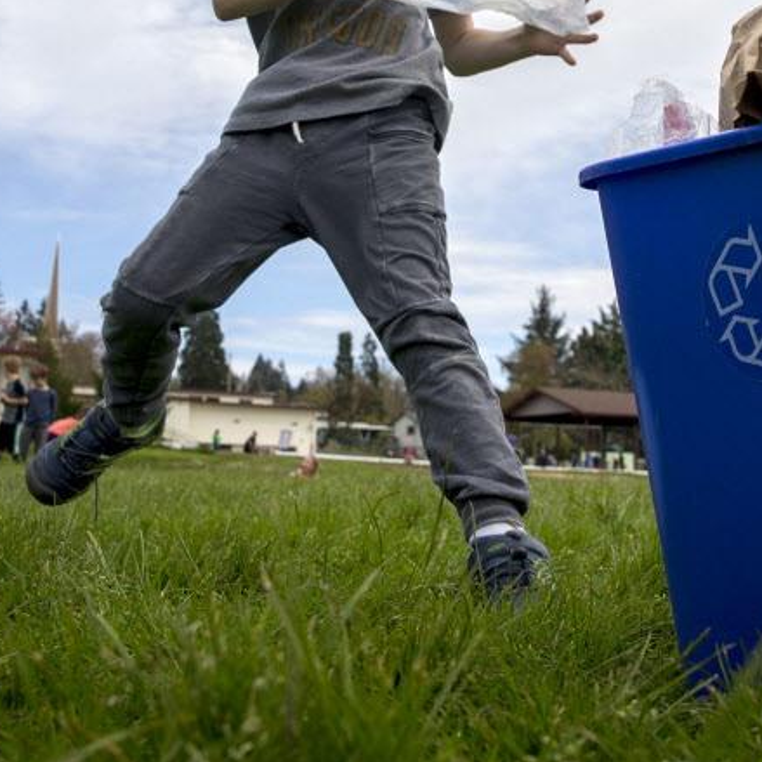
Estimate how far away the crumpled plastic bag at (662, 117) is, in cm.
220.3
